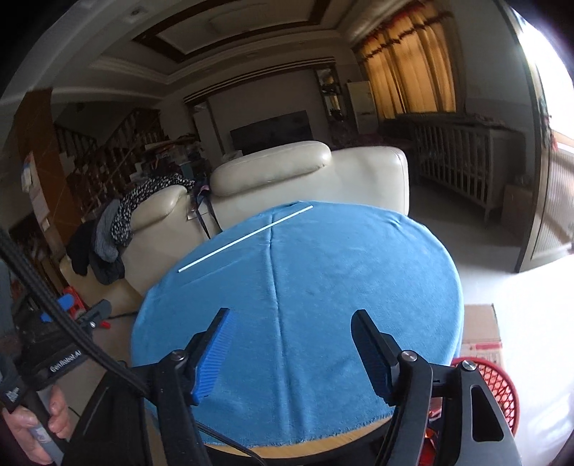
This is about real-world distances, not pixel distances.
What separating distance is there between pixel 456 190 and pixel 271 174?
6.123 ft

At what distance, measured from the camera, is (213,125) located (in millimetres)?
3922

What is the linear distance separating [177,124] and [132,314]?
4.206m

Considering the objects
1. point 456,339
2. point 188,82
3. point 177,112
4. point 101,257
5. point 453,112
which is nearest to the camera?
point 456,339

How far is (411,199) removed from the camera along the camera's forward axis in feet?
6.763

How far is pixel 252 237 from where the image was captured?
30.38 inches

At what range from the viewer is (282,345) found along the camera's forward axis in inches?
14.42

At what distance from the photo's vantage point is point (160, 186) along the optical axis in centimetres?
93.5

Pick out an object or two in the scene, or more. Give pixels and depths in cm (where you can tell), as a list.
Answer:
- cream leather sofa (305,172): 85.7 cm
- thin white stick (244,237): 78.7 cm
- cardboard box (481,330)
- blue cloth (323,287): 46.8 cm
- red mesh basket (499,387)

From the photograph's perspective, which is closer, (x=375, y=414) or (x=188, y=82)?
(x=375, y=414)

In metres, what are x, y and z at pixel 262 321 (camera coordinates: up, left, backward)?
(-0.138, 0.057, -0.426)

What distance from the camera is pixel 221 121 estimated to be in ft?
12.846

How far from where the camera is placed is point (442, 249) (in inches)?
17.80

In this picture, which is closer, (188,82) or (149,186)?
(149,186)

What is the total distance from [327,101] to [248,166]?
4246 millimetres

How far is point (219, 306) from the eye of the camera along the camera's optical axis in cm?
49.6

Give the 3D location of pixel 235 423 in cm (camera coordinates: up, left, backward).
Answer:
(-25.5, 8.2, -25.0)

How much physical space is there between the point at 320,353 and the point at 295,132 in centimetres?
458.1
